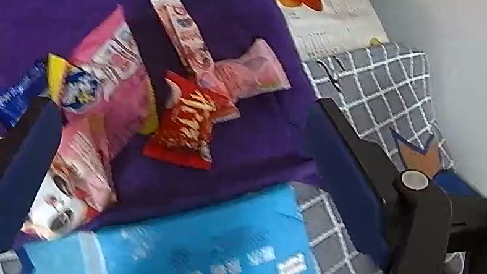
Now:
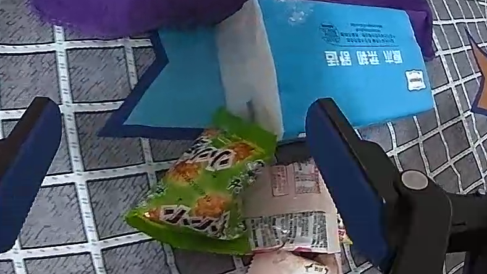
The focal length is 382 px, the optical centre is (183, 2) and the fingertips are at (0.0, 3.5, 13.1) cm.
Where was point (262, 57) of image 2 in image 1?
out of view
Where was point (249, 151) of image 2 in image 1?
out of view
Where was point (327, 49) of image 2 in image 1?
out of view
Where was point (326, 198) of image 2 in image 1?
out of view
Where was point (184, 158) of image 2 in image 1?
out of view
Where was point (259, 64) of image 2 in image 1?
out of view
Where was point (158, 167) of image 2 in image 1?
out of view
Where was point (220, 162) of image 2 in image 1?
out of view
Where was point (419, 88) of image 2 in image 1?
[297, 273]
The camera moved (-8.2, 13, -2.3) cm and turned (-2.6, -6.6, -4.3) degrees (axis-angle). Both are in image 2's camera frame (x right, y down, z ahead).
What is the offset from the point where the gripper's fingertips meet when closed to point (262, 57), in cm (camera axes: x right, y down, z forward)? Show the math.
Same point in image 1: out of view, so can't triangulate
Estimated depth ≈ 21.1 cm
Right of the camera = (x − centre x) × depth / focal length = (262 − 183) × 21.1 / 382 = 4.4 cm
Down from the camera = (y − centre y) × depth / focal length = (57 − 2) × 21.1 / 382 = 3.0 cm
Offset = (right, down, depth) − fingertips = (4.4, 3.0, 21.1) − (0.0, 3.5, 13.1) = (4.4, -0.5, 8.0) cm
Between the fingers? no
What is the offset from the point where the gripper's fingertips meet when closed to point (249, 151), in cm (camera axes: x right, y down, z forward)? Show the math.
Same point in image 1: out of view, so can't triangulate
Estimated depth ≈ 17.7 cm
Right of the camera ≈ 3.3 cm
Down from the camera ≈ 7.4 cm
Offset = (right, down, depth) − fingertips = (3.3, 7.4, 17.7) − (0.0, 3.5, 13.1) = (3.3, 3.9, 4.6) cm
Between the fingers? no
